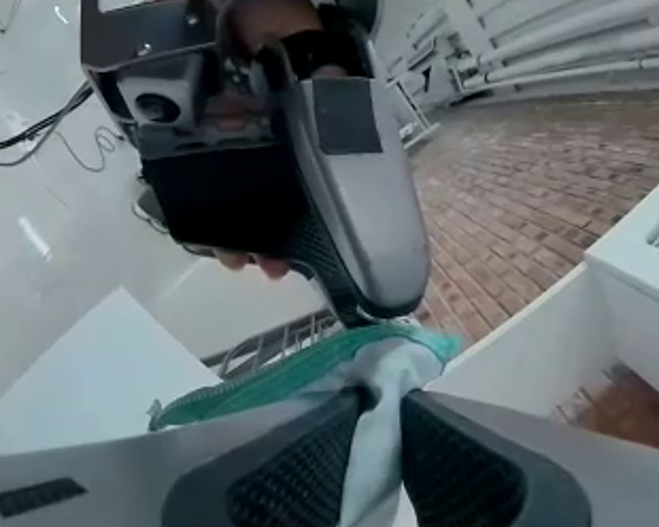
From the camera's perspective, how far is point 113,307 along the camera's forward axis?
350mm

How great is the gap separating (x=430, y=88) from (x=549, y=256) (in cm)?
324.8

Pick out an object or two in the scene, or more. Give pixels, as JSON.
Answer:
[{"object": "teal zipper tape", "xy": [264, 385]}]

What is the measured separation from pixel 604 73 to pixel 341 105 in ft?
6.911

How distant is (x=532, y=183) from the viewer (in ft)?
3.745

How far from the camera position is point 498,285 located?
2.903 feet

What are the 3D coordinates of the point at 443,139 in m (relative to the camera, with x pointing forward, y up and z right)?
(2.544, 1.089, 0.972)

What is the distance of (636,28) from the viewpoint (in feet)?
2.829

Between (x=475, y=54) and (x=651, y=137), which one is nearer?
(x=651, y=137)

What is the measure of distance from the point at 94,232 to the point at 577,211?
193.6 centimetres

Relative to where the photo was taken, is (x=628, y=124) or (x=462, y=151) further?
(x=462, y=151)

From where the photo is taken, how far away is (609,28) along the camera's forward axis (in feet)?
3.366

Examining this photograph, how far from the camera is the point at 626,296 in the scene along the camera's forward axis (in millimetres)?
312

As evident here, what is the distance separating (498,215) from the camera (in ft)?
3.775

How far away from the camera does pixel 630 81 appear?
1067mm

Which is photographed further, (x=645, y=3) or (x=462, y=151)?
(x=462, y=151)

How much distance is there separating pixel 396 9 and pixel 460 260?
43.76 inches

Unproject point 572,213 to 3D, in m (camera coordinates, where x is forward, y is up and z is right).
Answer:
(0.854, 0.156, 0.789)
